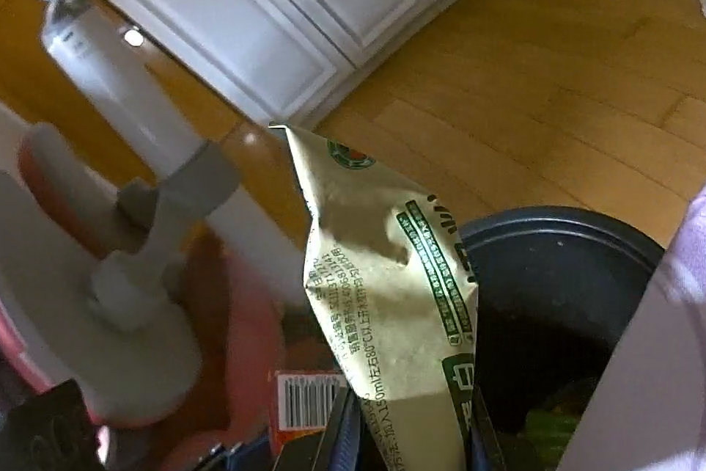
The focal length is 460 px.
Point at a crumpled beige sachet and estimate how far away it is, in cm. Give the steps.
Pixel: (391, 320)
Edge pixels: (337, 360), (476, 312)
Span in pixels = √((476 − 337)² + (360 − 312)²) = 147 px
True span ≈ 4.1 cm
Depth = focal length × true span / span in pixels = 460 × 4.1 / 147 = 12.8 cm
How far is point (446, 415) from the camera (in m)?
0.116
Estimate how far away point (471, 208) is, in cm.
100.3
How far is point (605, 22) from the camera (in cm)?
102.0
